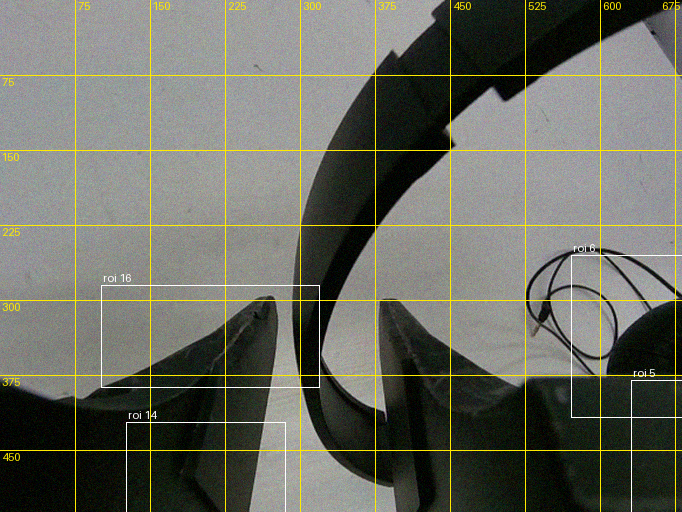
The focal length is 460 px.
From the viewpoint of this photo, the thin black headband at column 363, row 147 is 7.0 centimeters away.
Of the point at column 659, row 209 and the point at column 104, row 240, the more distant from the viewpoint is the point at column 659, row 209.
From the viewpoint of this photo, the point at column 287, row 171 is 38.8 centimeters away.
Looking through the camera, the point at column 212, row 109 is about 39.3 centimeters away.
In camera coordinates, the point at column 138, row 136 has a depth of 36.3 centimeters.
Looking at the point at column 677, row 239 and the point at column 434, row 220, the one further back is the point at column 677, row 239.
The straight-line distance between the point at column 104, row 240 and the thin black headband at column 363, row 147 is 30.4 centimeters.
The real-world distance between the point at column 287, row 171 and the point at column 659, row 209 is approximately 40.9 centimeters.
